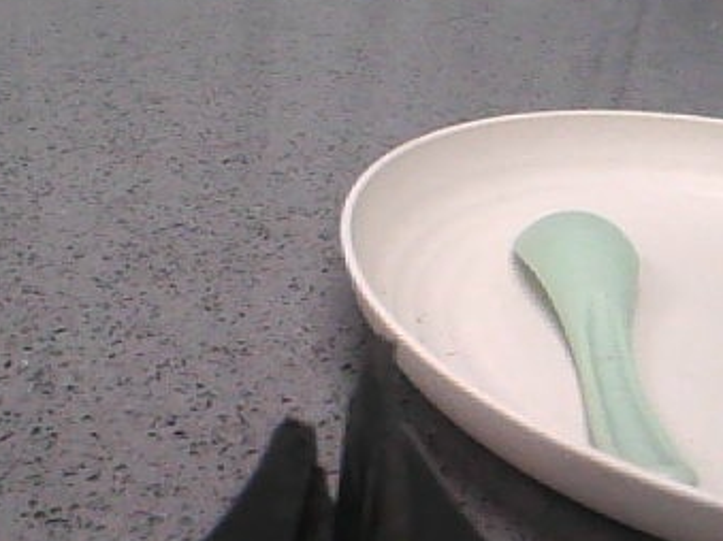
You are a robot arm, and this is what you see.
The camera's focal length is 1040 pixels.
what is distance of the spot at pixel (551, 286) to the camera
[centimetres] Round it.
30 centimetres
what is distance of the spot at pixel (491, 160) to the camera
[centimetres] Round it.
36 centimetres
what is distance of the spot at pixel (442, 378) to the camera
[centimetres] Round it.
23 centimetres
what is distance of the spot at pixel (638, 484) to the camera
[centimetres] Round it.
20 centimetres
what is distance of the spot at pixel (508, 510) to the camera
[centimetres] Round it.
23 centimetres
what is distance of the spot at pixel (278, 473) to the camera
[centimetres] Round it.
11 centimetres
